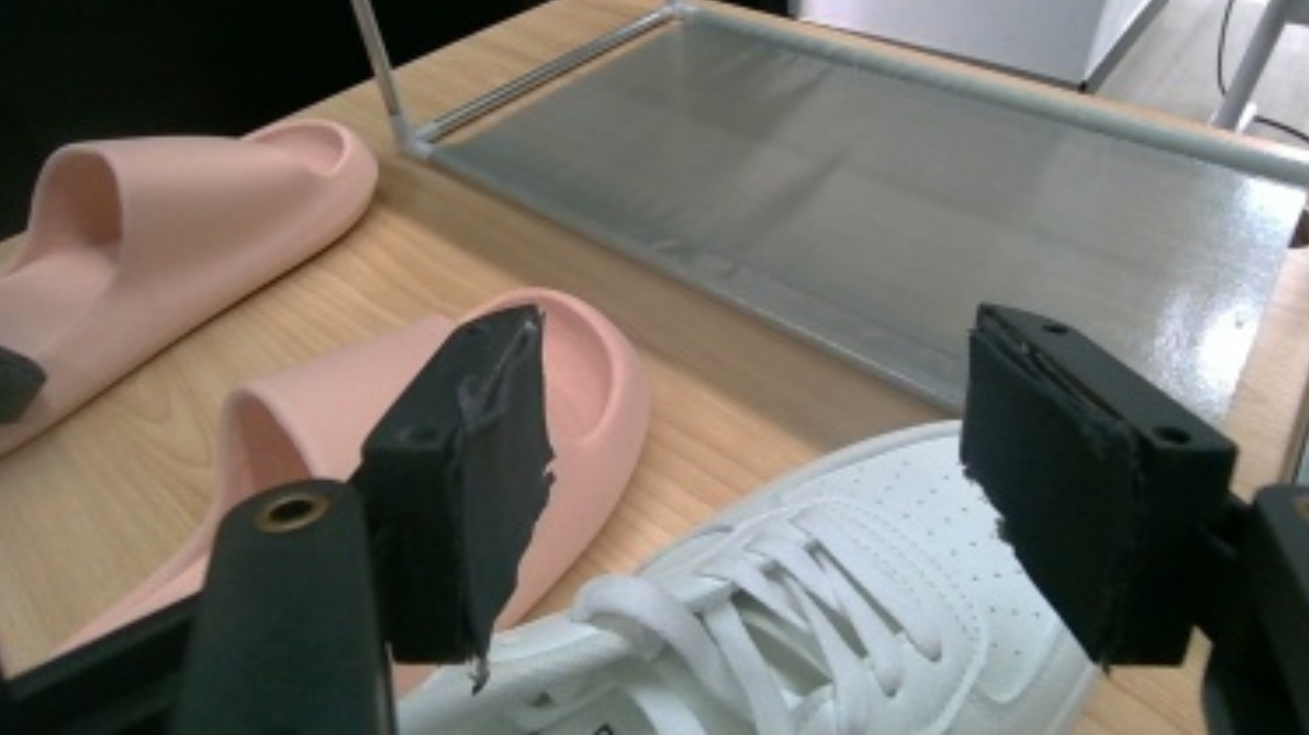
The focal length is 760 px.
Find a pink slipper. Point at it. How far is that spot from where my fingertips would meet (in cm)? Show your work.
Where the fingertips would meet: pixel (750, 357), depth ≈ 11.2 cm
Pink slipper: pixel (176, 218), depth ≈ 34.0 cm
Ahead = object depth − fingertip depth = 34.0 − 11.2 = 22.8 cm
Right of the fingertips ≈ -24.0 cm
Down from the fingertips ≈ -4.9 cm
Straight-line distance = √(ahead² + right² + down²) = √(22.8² + (-24.0)² + (-4.9)²) = 33.5 cm
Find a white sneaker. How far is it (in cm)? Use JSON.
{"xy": [838, 614], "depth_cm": 17.0}
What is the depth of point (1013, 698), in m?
0.172
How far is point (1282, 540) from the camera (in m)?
0.060
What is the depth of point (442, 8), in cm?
117.0
